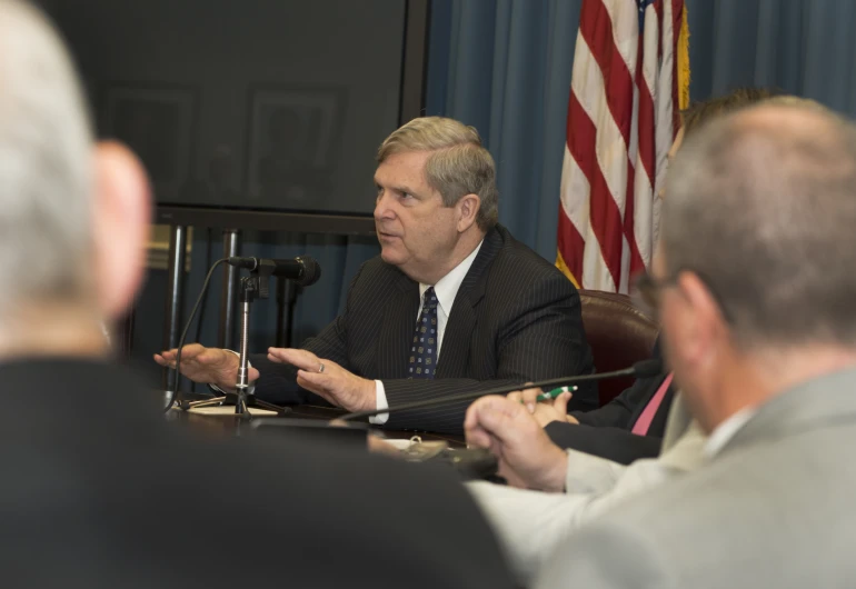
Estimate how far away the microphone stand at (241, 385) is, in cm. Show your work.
Opposite edges: (297, 260), (235, 413)
Real size across the view ≈ 40.7 cm
Size in pixels = √((297 − 235)² + (413 − 260)²) = 165 px
Focal length ≈ 2140 px
Depth = focal length × real size ÷ size in pixels = 2140 × 40.7 ÷ 165 = 527.9 cm
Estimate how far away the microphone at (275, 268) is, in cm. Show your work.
Opposite edges: (228, 263), (318, 263)
Real size across the view ≈ 22.7 cm
Size in pixels = 318 − 228 = 90 px
Depth = focal length × real size ÷ size in pixels = 2140 × 22.7 ÷ 90 = 539.8 cm
